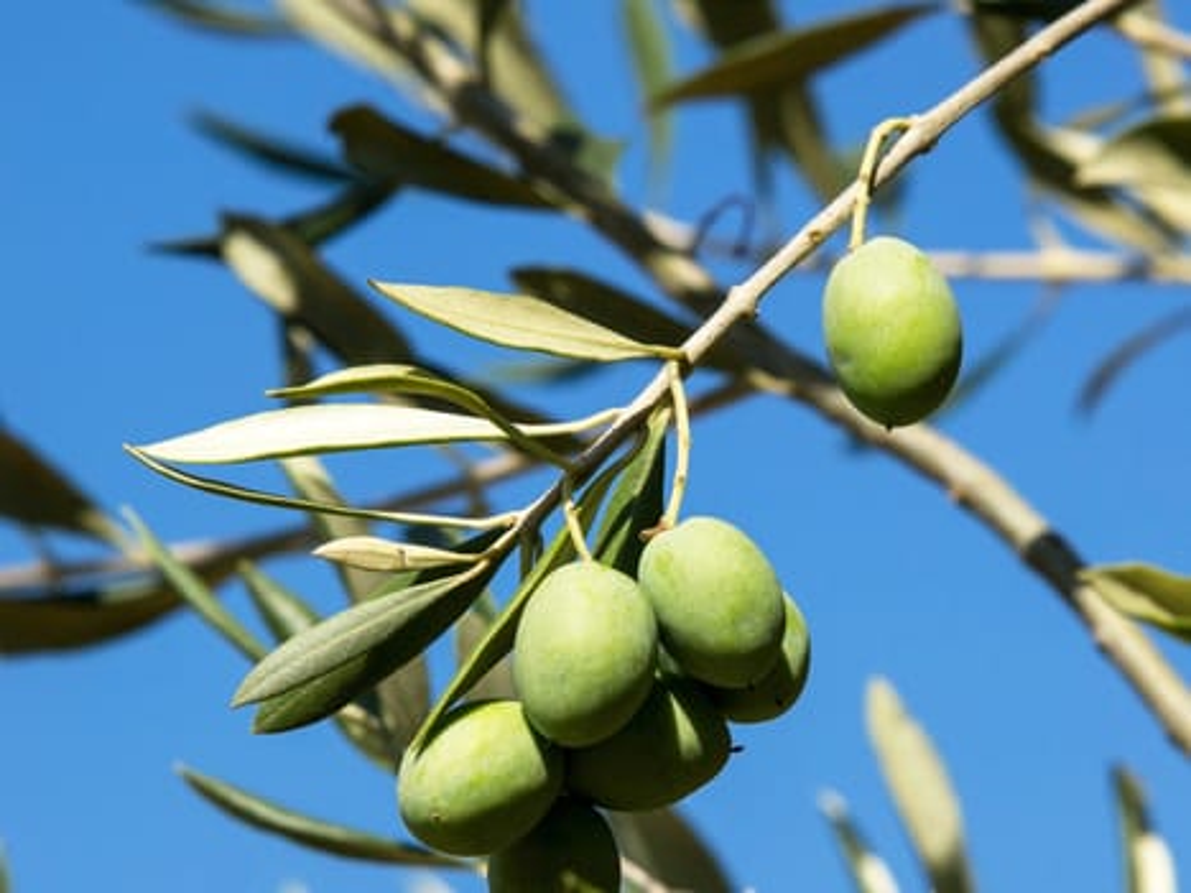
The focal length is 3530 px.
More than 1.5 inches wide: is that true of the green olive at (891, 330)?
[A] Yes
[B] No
[B] No

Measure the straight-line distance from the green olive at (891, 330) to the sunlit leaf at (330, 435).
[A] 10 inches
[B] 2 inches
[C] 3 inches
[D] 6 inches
[C] 3 inches

